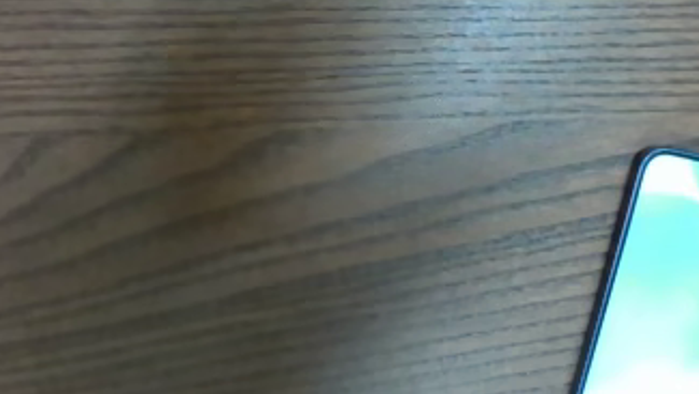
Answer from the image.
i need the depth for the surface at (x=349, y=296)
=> Approx. 265 millimetres.
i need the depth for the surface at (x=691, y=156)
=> Approx. 242 millimetres.
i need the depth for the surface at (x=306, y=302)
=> Approx. 266 millimetres.
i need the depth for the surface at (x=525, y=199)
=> Approx. 256 millimetres.
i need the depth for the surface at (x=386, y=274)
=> Approx. 263 millimetres.
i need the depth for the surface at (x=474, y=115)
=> Approx. 251 millimetres.
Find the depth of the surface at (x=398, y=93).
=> Approx. 251 millimetres.
